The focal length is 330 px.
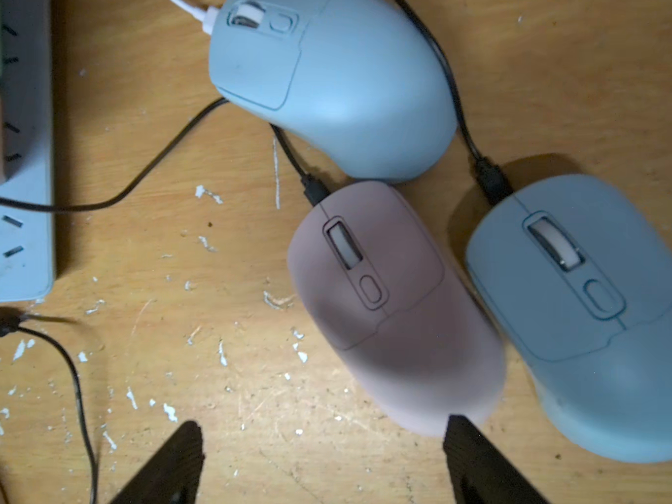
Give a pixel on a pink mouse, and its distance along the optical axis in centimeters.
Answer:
[395,307], 12.4 centimeters

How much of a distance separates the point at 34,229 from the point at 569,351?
0.236 metres

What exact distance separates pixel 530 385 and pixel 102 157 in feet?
0.774

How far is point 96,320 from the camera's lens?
180mm

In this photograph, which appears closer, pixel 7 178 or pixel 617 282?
pixel 617 282

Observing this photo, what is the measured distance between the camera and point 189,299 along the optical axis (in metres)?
0.171

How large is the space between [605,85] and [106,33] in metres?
0.234

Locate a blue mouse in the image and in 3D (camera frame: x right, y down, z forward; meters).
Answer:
(594, 313), at (0.084, 0.019, 0.114)

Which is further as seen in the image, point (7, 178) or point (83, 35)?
point (83, 35)

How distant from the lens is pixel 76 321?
0.182 metres

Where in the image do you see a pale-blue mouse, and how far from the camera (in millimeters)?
[333,67], 118 millimeters

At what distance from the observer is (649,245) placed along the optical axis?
0.113 m

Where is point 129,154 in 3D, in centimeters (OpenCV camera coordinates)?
(-11.1, -4.9, 16.9)

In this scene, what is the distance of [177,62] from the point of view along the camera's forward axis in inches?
6.36

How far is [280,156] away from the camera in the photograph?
15.8 centimetres

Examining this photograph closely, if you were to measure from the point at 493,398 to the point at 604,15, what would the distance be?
14.6 cm

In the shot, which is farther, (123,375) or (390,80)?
(123,375)

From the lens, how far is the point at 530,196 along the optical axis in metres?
0.127

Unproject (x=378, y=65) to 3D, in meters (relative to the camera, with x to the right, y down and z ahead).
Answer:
(0.015, -0.062, 0.118)

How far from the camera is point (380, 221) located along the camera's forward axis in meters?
0.130
